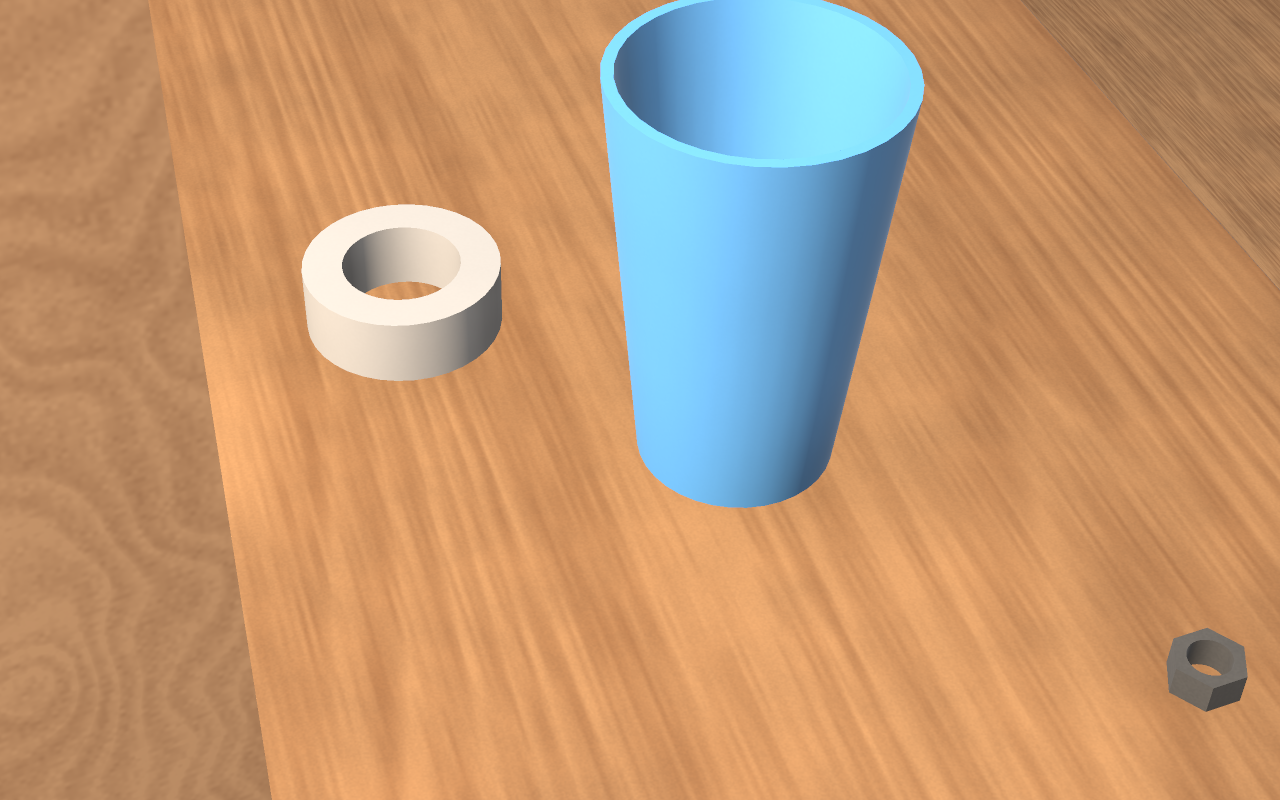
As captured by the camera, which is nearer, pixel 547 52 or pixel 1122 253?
pixel 1122 253

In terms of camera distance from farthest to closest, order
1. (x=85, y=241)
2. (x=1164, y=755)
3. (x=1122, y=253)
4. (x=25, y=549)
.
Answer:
(x=1122, y=253) > (x=1164, y=755) > (x=25, y=549) > (x=85, y=241)

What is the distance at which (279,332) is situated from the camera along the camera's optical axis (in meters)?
0.554

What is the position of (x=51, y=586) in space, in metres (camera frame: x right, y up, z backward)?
(-0.098, -0.031, -0.339)

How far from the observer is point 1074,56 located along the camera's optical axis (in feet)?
7.543

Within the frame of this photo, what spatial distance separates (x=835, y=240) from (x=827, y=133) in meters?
0.053

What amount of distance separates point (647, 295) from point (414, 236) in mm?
114

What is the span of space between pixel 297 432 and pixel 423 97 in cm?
15.9

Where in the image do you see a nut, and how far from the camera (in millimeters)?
(1212, 656), 470 millimeters

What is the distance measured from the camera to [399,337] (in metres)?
0.531

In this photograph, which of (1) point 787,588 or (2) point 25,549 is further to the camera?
(1) point 787,588

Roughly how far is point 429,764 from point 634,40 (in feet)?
0.558

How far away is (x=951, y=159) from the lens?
62.4cm

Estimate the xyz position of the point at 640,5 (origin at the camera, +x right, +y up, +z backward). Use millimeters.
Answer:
(0, 134, -689)

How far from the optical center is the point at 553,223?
1.951 feet

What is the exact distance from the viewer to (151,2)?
2.238 ft

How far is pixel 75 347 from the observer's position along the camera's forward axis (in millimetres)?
312

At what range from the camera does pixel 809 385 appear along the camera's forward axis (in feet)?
1.577
